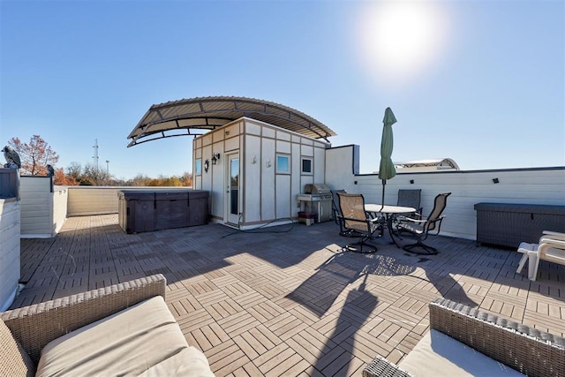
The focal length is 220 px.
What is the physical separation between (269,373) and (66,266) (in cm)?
408

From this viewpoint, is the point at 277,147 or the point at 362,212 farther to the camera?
the point at 277,147

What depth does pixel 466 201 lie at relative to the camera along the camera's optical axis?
552 centimetres

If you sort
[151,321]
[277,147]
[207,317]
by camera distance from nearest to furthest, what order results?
[151,321] < [207,317] < [277,147]

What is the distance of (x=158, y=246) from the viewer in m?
4.84

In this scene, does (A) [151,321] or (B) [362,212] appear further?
(B) [362,212]

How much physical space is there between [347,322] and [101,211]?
11.5 metres

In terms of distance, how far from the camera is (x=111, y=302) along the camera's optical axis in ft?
5.07

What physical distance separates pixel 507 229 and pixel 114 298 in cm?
637

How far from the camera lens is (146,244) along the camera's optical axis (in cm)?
505

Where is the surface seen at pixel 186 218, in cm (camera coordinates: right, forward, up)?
(-304, 700, -95)

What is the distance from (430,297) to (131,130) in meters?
9.07

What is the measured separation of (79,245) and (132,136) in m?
4.15

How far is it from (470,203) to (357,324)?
5.22 m

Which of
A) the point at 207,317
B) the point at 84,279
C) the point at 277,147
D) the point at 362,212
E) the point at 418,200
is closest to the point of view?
the point at 207,317

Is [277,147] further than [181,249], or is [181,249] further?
[277,147]

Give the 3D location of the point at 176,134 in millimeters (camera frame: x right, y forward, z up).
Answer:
(-4242, 8812, 2147)

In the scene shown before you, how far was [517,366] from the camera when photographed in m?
1.08

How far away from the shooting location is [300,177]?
7.98m

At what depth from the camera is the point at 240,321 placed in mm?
2193

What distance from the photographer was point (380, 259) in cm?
403

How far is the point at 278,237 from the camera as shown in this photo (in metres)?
5.59

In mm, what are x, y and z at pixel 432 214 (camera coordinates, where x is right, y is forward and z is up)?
(2846, 4203, -504)
